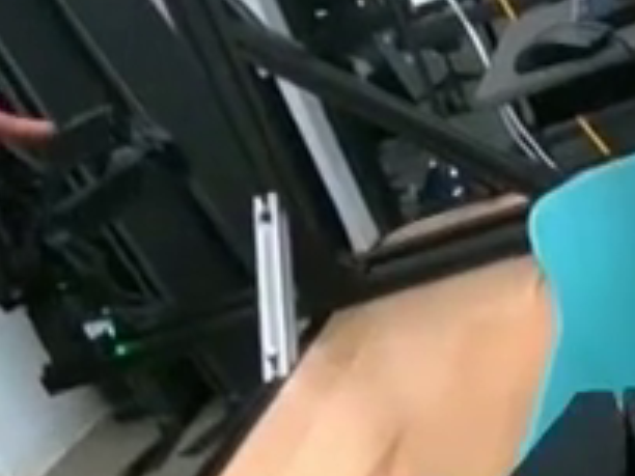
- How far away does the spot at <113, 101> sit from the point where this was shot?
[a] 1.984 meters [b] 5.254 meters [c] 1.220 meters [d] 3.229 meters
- [d] 3.229 meters
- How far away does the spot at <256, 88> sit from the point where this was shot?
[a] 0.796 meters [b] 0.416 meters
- [a] 0.796 meters
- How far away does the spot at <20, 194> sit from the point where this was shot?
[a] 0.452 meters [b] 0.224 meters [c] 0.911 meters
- [c] 0.911 meters
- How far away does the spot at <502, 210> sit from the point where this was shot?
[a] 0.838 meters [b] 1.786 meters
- [a] 0.838 meters
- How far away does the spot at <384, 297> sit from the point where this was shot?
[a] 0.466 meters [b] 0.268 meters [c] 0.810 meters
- [c] 0.810 meters
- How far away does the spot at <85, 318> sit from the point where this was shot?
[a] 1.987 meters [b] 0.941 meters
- [b] 0.941 meters
